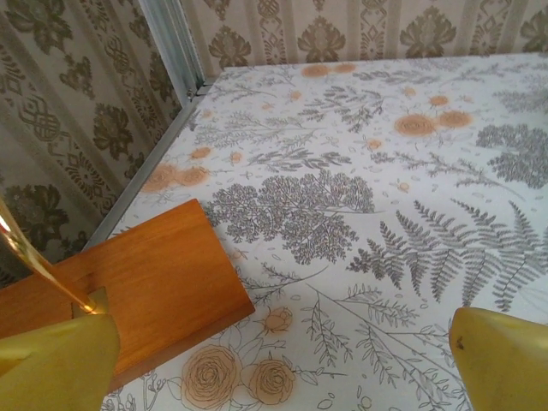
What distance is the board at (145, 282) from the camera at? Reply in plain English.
The camera sees the board at (145, 282) at a depth of 9.9 in.
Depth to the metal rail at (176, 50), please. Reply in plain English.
Judging by eye, the metal rail at (176, 50) is 19.5 in from the camera.
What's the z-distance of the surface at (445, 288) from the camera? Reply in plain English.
Relative to the camera, the surface at (445, 288) sits at a depth of 9.0 in.
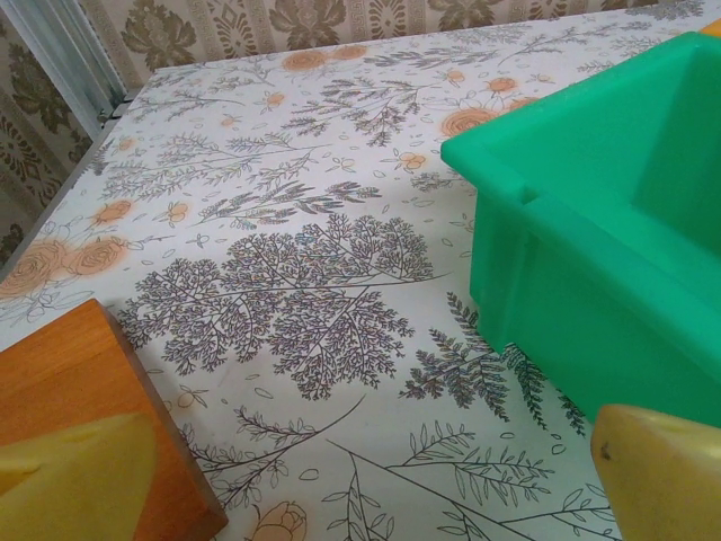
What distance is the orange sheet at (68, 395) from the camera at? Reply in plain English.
The camera sees the orange sheet at (68, 395) at a depth of 6.7 in.
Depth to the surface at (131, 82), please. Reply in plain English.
Judging by eye, the surface at (131, 82) is 17.2 in from the camera.
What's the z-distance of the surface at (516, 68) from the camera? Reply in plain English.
Relative to the camera, the surface at (516, 68) sits at a depth of 12.9 in.
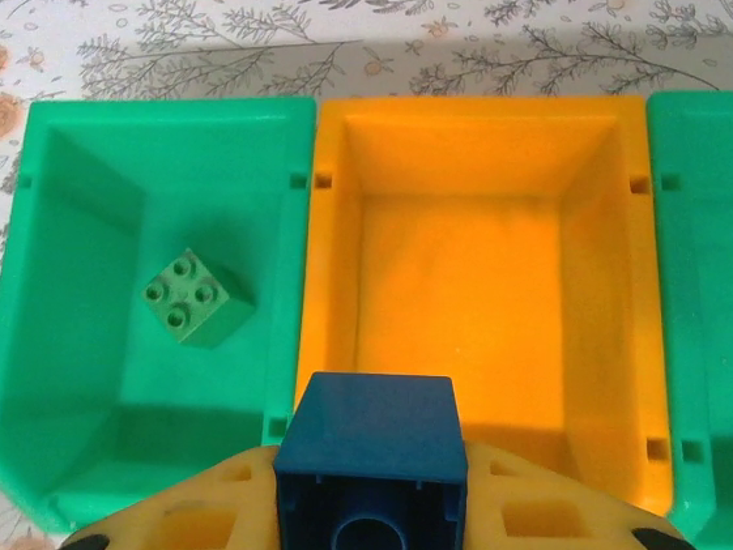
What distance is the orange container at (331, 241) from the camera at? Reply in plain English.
The camera sees the orange container at (331, 241) at a depth of 7.2 in.
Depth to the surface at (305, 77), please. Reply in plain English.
Judging by eye, the surface at (305, 77) is 11.3 in from the camera.
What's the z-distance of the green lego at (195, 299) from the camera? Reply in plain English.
Relative to the camera, the green lego at (195, 299) sits at a depth of 8.7 in.
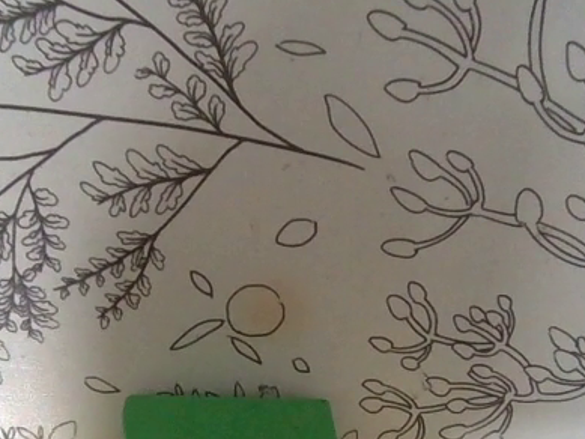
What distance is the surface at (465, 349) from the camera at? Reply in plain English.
The camera sees the surface at (465, 349) at a depth of 3.8 in.
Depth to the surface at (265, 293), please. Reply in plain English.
Judging by eye, the surface at (265, 293) is 3.6 in from the camera.
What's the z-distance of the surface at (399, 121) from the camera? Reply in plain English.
Relative to the camera, the surface at (399, 121) sits at a depth of 3.4 in.
